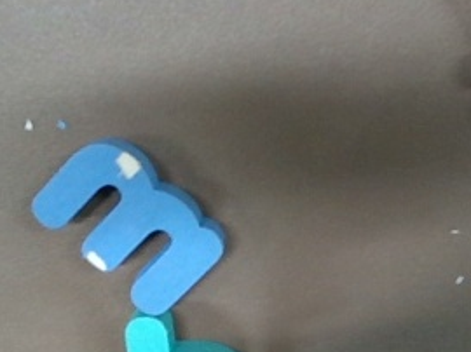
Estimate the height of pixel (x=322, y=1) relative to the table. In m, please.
0.000m
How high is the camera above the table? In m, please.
0.138m
